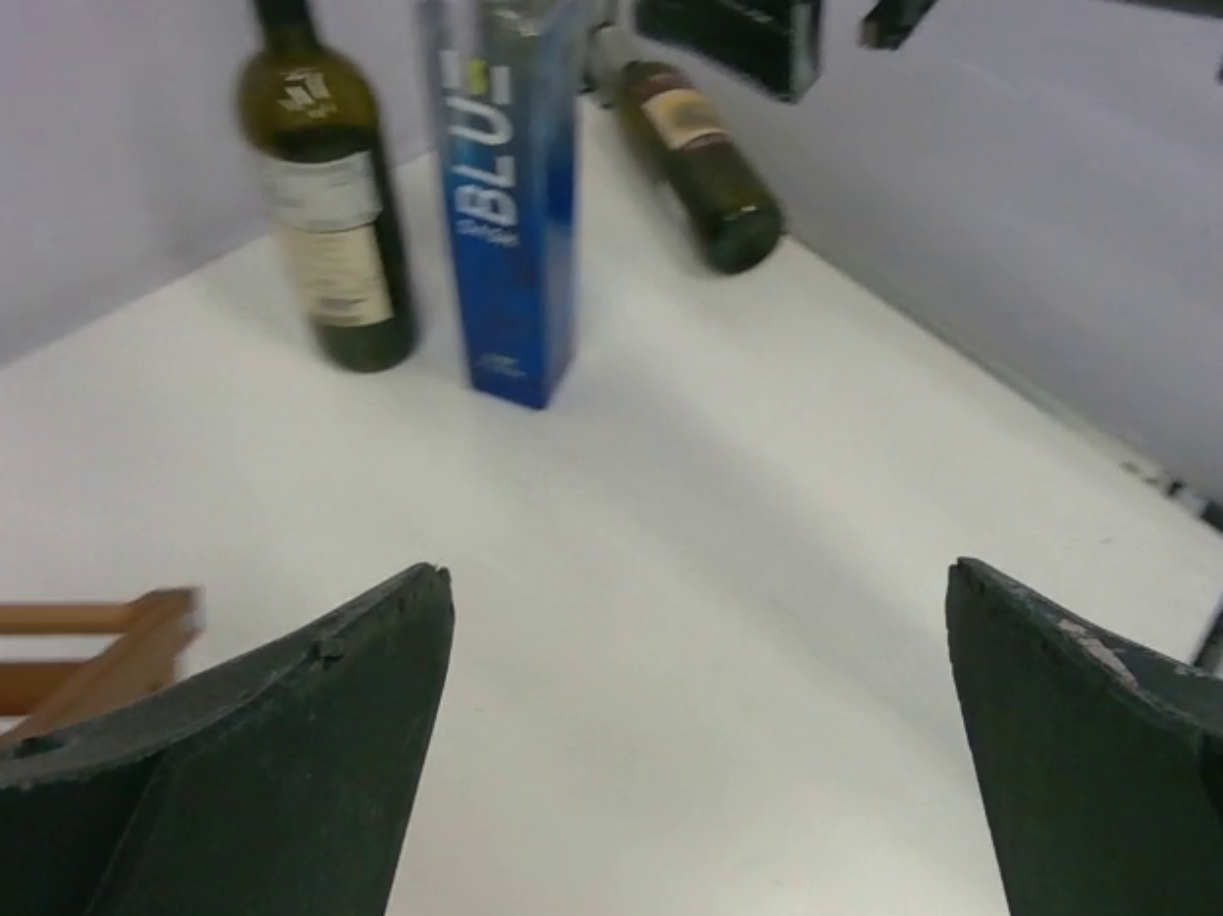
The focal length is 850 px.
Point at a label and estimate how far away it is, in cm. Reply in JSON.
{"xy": [321, 195], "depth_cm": 45.7}
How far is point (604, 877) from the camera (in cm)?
43.8
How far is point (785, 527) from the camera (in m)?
0.57
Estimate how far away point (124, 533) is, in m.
0.50
